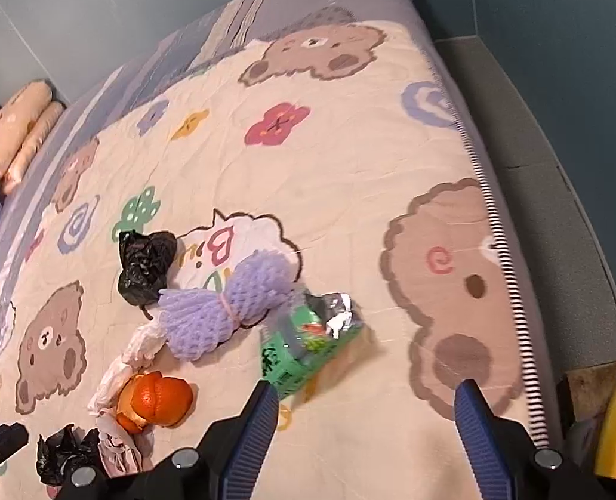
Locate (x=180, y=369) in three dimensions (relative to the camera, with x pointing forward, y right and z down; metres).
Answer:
(0.311, -0.120, 0.105)

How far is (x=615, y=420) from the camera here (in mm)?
129

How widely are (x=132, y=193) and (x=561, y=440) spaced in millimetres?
581

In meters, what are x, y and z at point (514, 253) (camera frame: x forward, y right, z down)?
(0.259, 0.163, 0.000)

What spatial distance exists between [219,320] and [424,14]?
1.583m

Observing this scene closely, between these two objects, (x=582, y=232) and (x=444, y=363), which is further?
(x=582, y=232)

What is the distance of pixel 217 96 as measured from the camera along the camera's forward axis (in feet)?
1.760

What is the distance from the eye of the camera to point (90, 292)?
43.8cm

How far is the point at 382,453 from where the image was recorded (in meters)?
0.195

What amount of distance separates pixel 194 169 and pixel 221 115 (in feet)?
0.325

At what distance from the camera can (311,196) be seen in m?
0.340

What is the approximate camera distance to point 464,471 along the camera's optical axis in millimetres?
169

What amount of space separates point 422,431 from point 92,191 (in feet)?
2.155

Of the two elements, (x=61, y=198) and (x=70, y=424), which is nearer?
(x=70, y=424)

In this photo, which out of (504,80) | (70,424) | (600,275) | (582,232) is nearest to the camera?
(70,424)

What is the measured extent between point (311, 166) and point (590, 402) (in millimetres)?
435

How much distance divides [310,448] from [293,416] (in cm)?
2.7

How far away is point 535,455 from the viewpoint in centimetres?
6.3

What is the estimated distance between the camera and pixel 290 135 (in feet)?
1.324

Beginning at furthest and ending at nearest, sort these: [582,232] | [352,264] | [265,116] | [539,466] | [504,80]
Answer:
[504,80] > [582,232] > [265,116] > [352,264] > [539,466]

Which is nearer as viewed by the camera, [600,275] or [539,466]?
[539,466]

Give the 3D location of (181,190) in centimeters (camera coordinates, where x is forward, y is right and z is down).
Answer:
(44.6, -16.2, -7.7)

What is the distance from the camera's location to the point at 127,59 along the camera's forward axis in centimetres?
150.7
